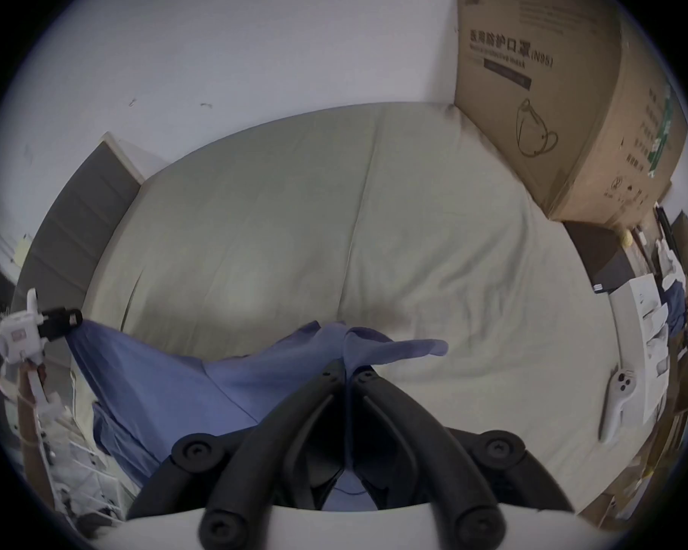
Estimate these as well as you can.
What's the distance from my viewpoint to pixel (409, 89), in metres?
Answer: 0.538
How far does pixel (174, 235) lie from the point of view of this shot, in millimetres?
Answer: 408
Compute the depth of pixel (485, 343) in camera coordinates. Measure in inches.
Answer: 8.7
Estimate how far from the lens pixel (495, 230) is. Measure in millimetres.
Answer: 290
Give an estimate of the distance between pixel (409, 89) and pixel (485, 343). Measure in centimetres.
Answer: 79.4
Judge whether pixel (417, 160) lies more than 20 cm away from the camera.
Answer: Yes.
